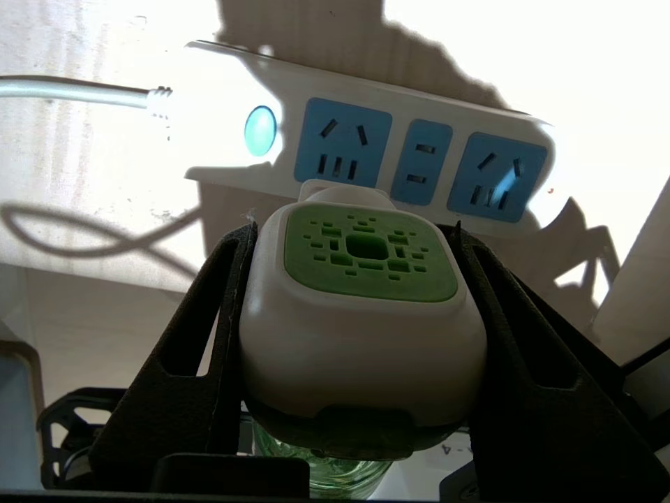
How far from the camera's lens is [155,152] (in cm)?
20.4

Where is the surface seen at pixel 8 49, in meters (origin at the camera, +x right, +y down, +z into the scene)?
(-0.136, -0.084, 0.178)

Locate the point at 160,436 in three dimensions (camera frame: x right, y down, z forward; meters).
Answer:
(-0.026, 0.027, 0.064)

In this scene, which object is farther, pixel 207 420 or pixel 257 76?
pixel 257 76

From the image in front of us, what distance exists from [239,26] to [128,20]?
0.05 metres

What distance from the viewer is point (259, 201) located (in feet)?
0.72

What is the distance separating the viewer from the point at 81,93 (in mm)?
189

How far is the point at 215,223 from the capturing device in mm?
222

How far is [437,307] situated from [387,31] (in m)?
0.15

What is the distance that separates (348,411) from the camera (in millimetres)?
79

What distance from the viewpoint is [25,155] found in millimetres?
194

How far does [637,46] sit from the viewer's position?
0.20 m

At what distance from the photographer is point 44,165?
19.7 cm

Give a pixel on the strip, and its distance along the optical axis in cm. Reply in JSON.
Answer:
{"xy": [424, 164], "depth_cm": 20.5}

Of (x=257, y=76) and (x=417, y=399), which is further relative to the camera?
(x=257, y=76)

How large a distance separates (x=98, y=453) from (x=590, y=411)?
0.07 meters

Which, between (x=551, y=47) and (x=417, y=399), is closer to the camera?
(x=417, y=399)
